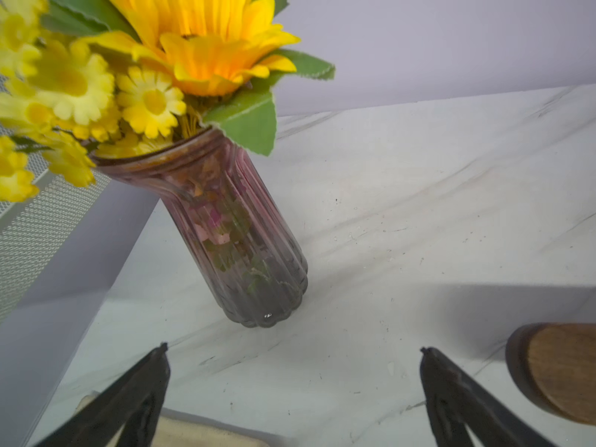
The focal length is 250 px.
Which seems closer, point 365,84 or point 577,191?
point 577,191

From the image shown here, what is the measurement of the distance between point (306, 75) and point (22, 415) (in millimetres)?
413

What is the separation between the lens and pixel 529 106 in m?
0.40

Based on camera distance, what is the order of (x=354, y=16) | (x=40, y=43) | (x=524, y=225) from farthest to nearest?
(x=354, y=16) → (x=524, y=225) → (x=40, y=43)

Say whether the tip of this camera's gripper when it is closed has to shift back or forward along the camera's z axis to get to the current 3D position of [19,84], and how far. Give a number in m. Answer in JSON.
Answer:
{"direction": "back", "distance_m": 0.022}

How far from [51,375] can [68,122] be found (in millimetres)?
343

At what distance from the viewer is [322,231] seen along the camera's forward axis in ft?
1.08

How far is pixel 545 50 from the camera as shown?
1.311 ft

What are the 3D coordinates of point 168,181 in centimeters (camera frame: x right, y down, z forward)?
(-6.1, -1.8, 11.8)

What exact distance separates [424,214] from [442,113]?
218 mm

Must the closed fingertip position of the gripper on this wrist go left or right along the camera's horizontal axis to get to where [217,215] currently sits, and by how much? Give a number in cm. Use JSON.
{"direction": "left", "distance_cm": 5.1}

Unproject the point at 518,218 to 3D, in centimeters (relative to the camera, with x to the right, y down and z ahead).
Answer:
(25.7, -0.5, 29.3)

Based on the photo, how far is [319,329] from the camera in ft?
0.85

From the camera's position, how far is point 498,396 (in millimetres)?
205

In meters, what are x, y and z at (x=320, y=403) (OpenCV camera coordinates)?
(0.019, 0.149, 0.223)

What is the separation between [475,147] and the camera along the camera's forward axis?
37.1cm

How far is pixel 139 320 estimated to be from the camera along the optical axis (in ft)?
0.98

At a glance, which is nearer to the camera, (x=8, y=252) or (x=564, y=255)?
(x=8, y=252)

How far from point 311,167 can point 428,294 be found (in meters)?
0.24

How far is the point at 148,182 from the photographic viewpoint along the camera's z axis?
0.12 meters

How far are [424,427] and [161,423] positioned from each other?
0.23 meters

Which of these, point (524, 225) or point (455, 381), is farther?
point (524, 225)

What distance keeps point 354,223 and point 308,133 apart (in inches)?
8.40

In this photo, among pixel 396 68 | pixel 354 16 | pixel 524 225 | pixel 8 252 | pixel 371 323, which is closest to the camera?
pixel 8 252

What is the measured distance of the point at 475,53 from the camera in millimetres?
415

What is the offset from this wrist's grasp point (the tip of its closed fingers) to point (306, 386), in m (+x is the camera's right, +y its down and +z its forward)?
(0.007, 0.091, 0.137)

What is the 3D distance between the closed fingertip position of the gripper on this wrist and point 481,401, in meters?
0.06
